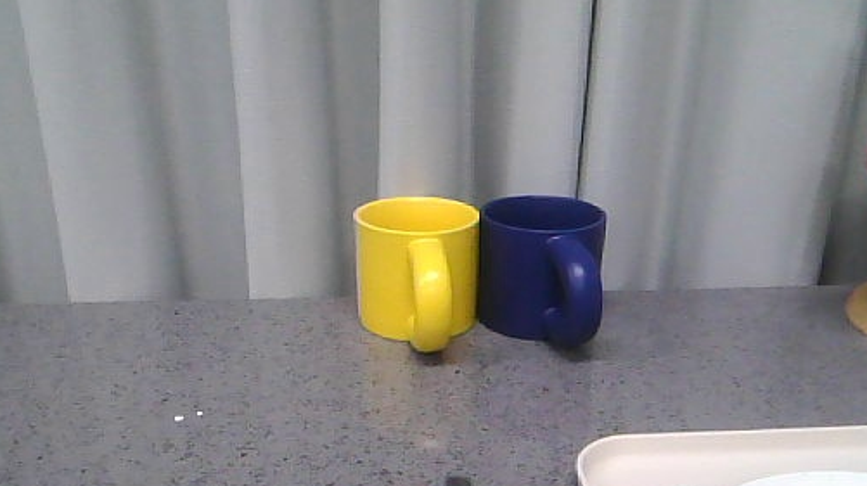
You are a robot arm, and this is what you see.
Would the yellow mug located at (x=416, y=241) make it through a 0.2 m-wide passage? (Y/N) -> Y
